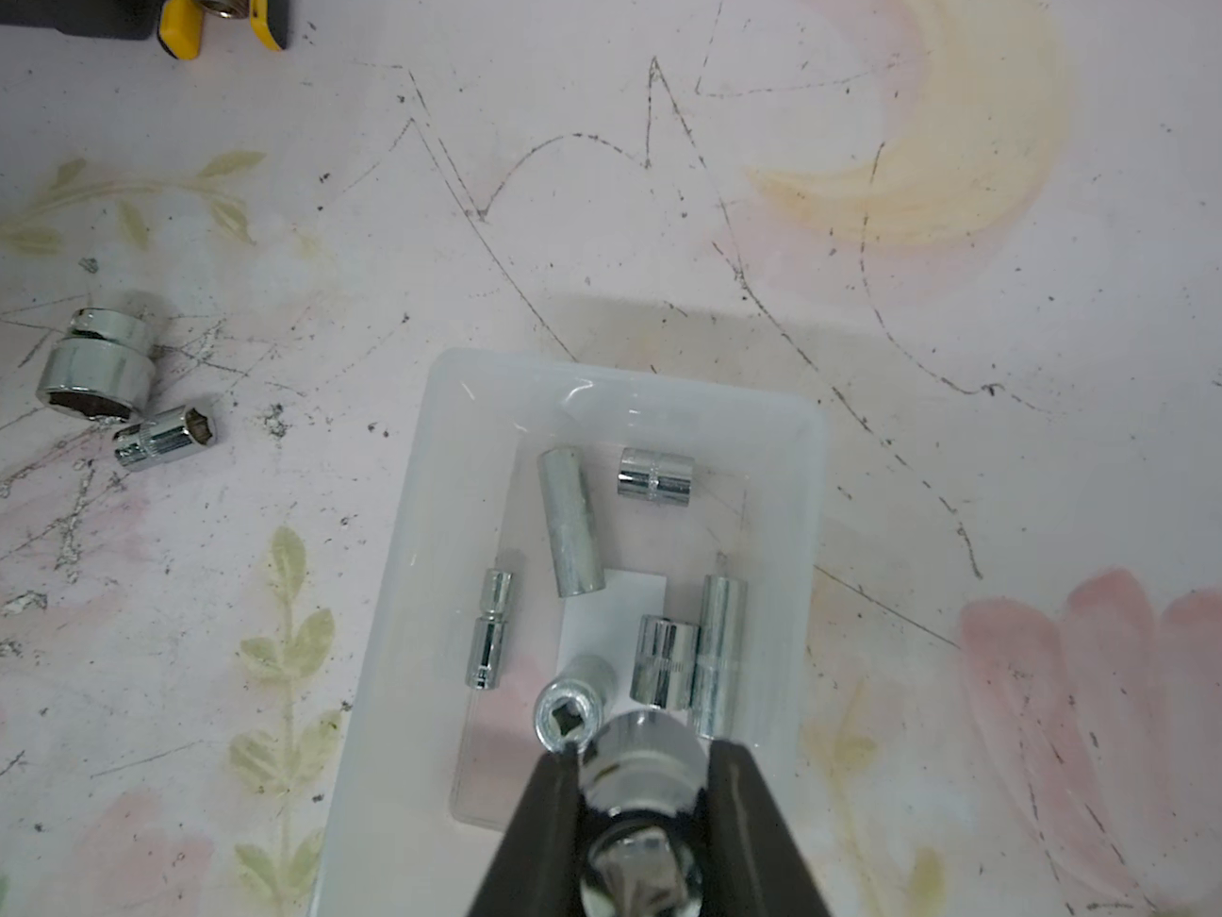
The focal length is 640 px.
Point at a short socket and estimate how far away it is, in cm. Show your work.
Pixel: (654, 474)
Edge pixels: (617, 471), (692, 482)
Apparent size = sqrt((692 - 617)^2 + (482 - 471)^2) = 76 px
Physical size: about 2.6 cm
Depth = focal length * physical size / apparent size = 640 * 2.6 / 76 = 21.9 cm
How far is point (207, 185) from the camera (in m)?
0.276
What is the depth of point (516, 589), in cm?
23.3
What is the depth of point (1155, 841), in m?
0.208
